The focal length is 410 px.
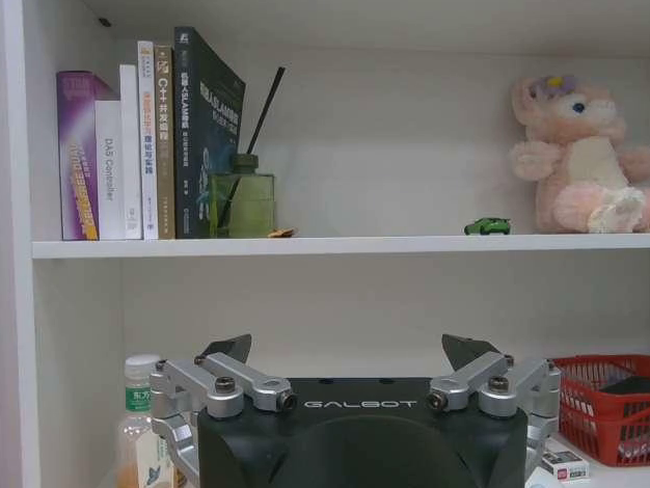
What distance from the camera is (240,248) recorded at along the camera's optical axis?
453 millimetres

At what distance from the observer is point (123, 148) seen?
0.490 meters

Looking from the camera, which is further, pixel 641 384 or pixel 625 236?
pixel 641 384

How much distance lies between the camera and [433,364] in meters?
0.729

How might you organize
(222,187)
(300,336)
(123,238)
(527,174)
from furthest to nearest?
(300,336)
(527,174)
(222,187)
(123,238)

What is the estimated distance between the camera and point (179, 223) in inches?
19.55

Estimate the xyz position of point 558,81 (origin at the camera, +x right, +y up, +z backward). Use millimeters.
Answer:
(384, 268, -668)

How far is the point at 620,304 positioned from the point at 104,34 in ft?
3.305

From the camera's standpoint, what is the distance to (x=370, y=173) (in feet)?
2.328

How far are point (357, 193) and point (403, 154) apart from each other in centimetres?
10.7

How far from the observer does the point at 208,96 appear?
0.549 m

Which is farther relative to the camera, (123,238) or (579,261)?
(579,261)

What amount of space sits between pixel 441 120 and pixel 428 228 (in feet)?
0.629

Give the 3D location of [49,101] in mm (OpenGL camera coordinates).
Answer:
(-318, 165, -470)

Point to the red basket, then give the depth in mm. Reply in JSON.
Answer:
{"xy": [605, 406], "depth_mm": 579}

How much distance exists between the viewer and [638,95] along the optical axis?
0.754 m

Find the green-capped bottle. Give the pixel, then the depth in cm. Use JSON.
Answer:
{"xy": [141, 435], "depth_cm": 45.9}

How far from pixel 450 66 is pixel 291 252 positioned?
486mm

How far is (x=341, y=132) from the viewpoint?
703 mm
